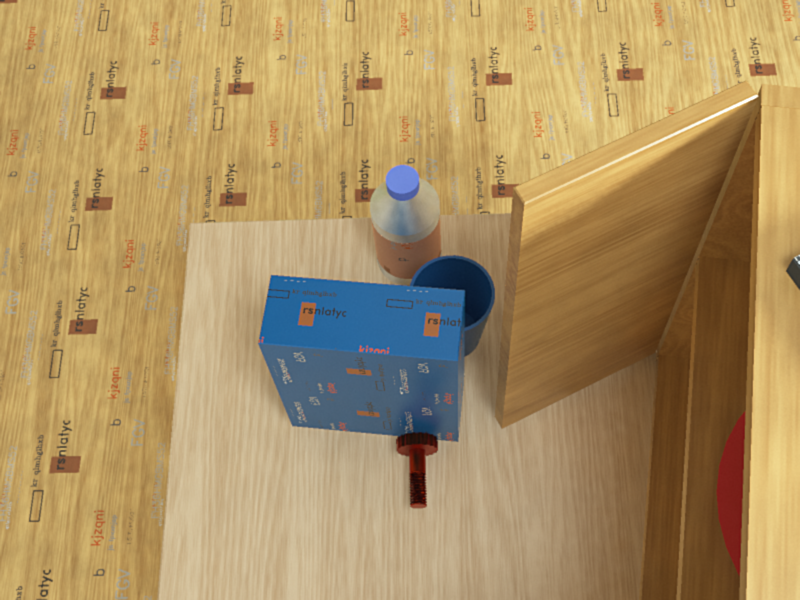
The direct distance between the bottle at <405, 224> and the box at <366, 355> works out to 184 millimeters.
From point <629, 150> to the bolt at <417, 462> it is 422 millimeters.
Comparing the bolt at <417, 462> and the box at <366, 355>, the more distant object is the bolt.
